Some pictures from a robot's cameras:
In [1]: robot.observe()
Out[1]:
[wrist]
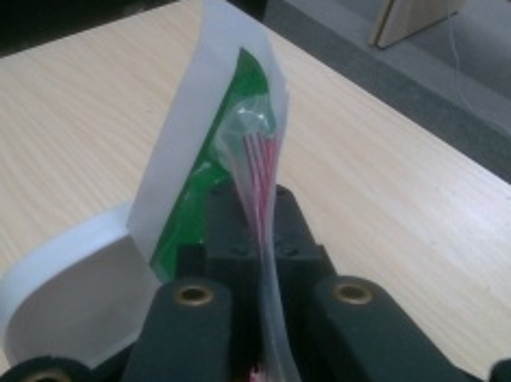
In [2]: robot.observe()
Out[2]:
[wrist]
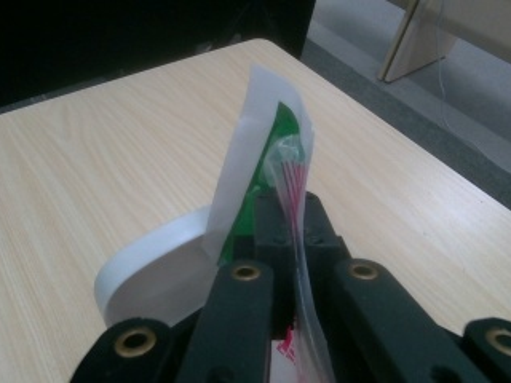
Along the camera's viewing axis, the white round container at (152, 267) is 0.121 metres out.
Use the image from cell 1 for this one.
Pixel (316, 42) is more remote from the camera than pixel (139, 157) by 1.465 metres.
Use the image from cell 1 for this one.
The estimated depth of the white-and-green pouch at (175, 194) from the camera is 0.118 metres.
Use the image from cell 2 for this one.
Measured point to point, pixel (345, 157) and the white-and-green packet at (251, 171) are 0.336 metres apart.
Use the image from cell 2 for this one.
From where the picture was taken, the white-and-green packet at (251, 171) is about 0.112 metres away.
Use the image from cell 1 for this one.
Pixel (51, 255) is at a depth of 0.123 metres.
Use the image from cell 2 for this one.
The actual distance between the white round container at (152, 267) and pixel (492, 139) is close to 1.902 metres.
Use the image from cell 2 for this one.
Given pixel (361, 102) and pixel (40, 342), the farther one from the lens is pixel (361, 102).
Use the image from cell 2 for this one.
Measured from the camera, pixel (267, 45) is 0.576 metres away.
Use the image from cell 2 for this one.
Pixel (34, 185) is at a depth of 0.347 metres.
